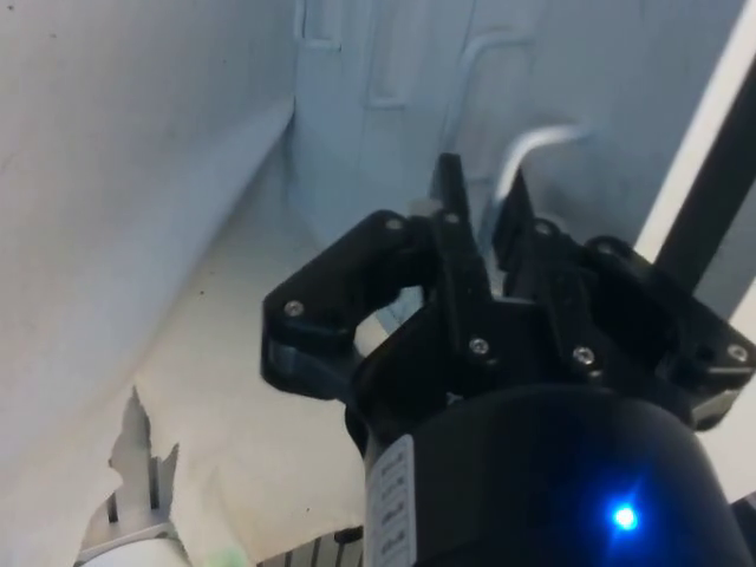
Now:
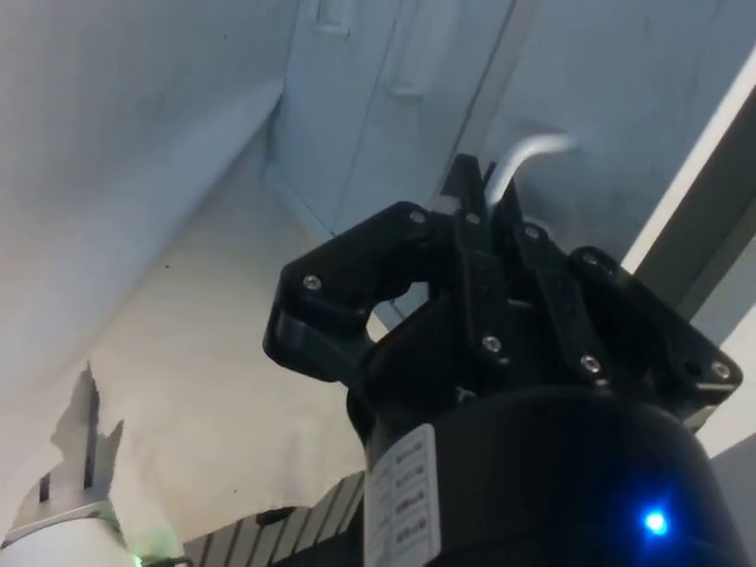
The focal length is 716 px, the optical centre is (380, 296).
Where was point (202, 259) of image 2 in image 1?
[235, 283]
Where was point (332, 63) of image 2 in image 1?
[329, 78]
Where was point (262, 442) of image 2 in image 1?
[328, 461]
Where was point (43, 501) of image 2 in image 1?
[112, 522]
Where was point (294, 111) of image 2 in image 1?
[304, 130]
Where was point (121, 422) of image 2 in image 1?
[176, 445]
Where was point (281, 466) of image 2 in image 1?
[351, 484]
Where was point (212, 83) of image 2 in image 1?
[217, 109]
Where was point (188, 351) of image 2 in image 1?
[235, 374]
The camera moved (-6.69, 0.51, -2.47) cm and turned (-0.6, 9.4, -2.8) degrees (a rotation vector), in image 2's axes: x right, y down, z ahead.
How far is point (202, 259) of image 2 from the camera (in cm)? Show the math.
Same point in image 1: (235, 283)
Lens distortion: small
Without the rotation = (235, 283) rotated by (0.6, -9.4, 2.8) degrees = (108, 264)
Shift in x = 108 - 202 = -94 px
Pixels from centre = 108 - 380 = -272 px
Depth = (focal length * move right - pixels from centre * move ahead) / shift = (716 * (-6.69) - (-272) * (-2.47)) / (-94) = (-4790.04 - 671.84) / (-94) = -5461.88 / (-94) = 58.1 cm
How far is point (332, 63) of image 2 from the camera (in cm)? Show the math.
Same point in image 1: (329, 78)
Lens distortion: small
Without the rotation = (329, 78) rotated by (0.6, -9.4, 2.8) degrees = (219, 59)
Shift in x = 219 - 332 = -113 px
Pixels from centre = 219 - 380 = -161 px
Depth = (focal length * move right - pixels from centre * move ahead) / shift = (716 * (-6.69) - (-161) * (-2.47)) / (-113) = (-4790.04 - 397.67) / (-113) = -5187.71 / (-113) = 45.9 cm
